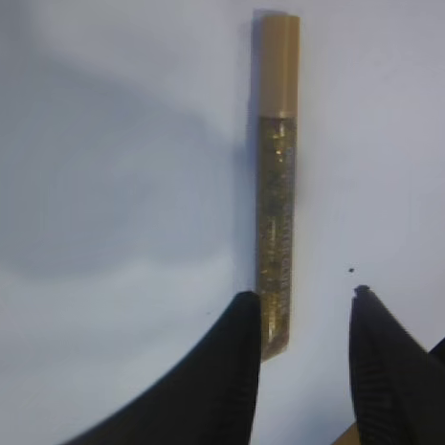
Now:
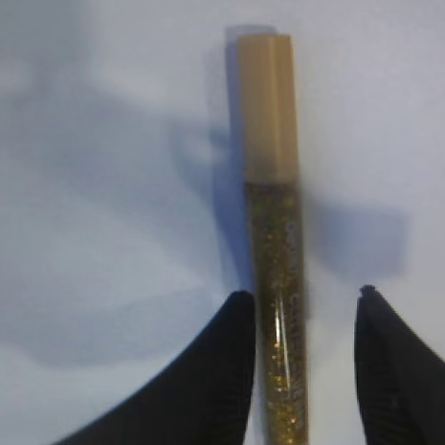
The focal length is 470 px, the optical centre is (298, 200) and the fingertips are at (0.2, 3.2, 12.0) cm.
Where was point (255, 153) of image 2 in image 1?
[268, 96]
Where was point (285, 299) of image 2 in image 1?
[280, 208]
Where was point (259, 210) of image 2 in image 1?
[268, 135]
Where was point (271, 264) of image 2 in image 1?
[273, 178]
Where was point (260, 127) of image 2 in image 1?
[273, 78]
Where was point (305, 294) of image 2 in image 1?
[294, 203]
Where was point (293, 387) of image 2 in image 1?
[281, 278]
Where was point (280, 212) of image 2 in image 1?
[283, 139]
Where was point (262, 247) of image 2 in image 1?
[268, 165]
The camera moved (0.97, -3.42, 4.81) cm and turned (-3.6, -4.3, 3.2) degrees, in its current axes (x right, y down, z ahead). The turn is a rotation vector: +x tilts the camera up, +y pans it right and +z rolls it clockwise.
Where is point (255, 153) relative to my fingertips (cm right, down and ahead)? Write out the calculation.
Match in image 1: (268, 96)
Lens distortion: small
Without the rotation = (268, 96) rotated by (3.6, 4.3, -3.2) degrees = (296, 66)
Parallax in y = 66 - 153 = -87 px
Pixels from centre = 66 - 200 = -134 px
Depth = (focal length * move down - pixels from centre * move ahead) / parallax = (470 * (-3.42) - (-134) * 4.81) / (-87) = (-1607.4 - (-644.54)) / (-87) = -962.86 / (-87) = 11.1 cm
Right of the camera = (x - centre x) * depth / focal length = (255 - 298) * 11.1 / 470 = -1.0 cm
Down from the camera = (y - centre y) * depth / focal length = (153 - 200) * 11.1 / 470 = -1.1 cm
From the fingertips = (right, down, depth) - fingertips = (-1.0, -1.1, 11.1) - (0.2, 3.2, 12.0) = (-1.2, -4.3, -0.9) cm
Between the fingers? no
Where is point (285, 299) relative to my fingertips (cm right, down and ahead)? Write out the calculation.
Match in image 1: (280, 208)
Lens distortion: small
Without the rotation = (280, 208) rotated by (3.6, 4.3, -3.2) degrees = (315, 178)
Parallax in y = 178 - 299 = -121 px
Pixels from centre = 178 - 200 = -22 px
Depth = (focal length * move down - pixels from centre * move ahead) / parallax = (470 * (-3.42) - (-22) * 4.81) / (-121) = (-1607.4 - (-105.82)) / (-121) = -1501.58 / (-121) = 12.4 cm
Right of the camera = (x - centre x) * depth / focal length = (285 - 298) * 12.4 / 470 = -0.3 cm
Down from the camera = (y - centre y) * depth / focal length = (299 - 200) * 12.4 / 470 = 2.6 cm
From the fingertips = (right, down, depth) - fingertips = (-0.3, 2.6, 12.4) - (0.2, 3.2, 12.0) = (-0.5, -0.6, 0.4) cm
Between the fingers? maybe
